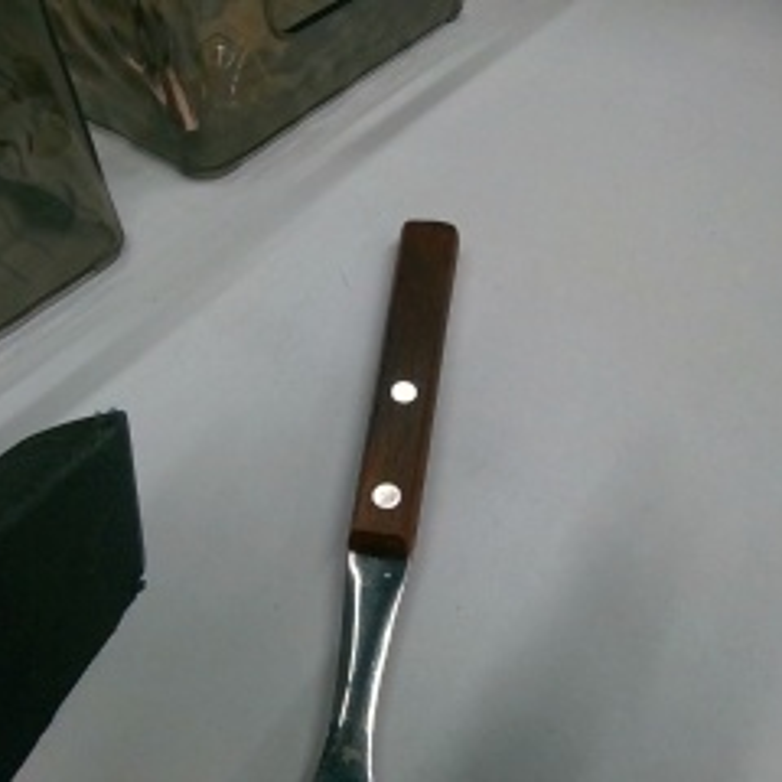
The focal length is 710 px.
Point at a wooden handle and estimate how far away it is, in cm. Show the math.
Location: (425, 278)
Edges: (380, 384), (434, 393)
Apparent size = √((434 − 380)² + (393 − 384)²) = 55 px
True size ≈ 1.3 cm
Depth = focal length × true size / apparent size = 710 × 1.3 / 55 = 16.8 cm
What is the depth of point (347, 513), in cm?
15.4
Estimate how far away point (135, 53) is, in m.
0.193
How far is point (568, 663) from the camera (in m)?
0.137
